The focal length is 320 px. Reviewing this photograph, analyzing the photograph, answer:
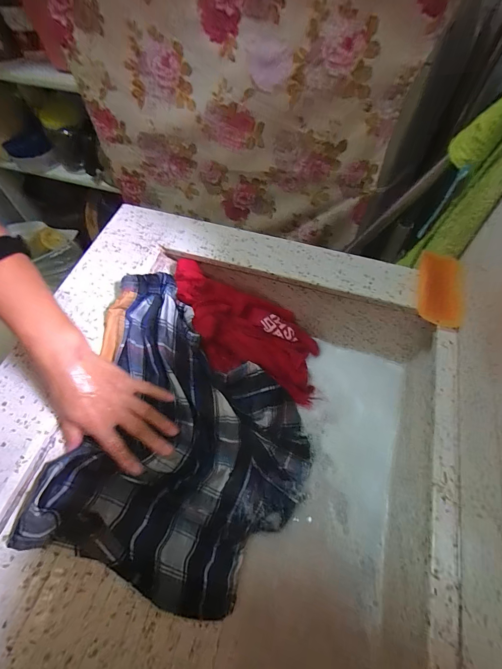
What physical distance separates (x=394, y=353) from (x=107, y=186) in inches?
38.33

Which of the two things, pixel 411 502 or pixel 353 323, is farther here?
pixel 353 323

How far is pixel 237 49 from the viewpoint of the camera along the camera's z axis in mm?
434

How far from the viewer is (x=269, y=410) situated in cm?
52.1

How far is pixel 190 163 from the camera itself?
60.1cm

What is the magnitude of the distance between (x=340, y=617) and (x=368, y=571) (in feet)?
0.224

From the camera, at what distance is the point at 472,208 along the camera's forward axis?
452 mm

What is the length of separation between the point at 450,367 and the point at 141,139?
2.095 feet

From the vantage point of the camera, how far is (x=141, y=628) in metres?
0.370

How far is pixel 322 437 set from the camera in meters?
0.540

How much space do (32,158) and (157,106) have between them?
775 mm

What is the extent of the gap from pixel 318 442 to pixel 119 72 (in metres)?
0.680

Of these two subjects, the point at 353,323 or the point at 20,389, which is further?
the point at 353,323

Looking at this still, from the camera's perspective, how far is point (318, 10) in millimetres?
375

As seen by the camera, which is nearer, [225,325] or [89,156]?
[225,325]

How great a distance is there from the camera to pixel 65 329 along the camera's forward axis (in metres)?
0.350

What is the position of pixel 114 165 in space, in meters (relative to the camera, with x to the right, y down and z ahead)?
(-0.282, -0.348, 0.653)

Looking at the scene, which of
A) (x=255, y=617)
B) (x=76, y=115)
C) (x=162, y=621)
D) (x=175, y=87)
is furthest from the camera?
(x=76, y=115)

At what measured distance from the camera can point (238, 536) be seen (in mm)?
454

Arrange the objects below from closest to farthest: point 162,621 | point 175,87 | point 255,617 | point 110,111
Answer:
1. point 162,621
2. point 255,617
3. point 175,87
4. point 110,111

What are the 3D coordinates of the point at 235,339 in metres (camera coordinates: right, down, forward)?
(-0.025, 0.008, 0.516)

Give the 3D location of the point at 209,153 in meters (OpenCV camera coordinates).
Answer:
(-0.074, -0.325, 0.570)

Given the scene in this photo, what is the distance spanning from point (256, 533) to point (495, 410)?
350 mm
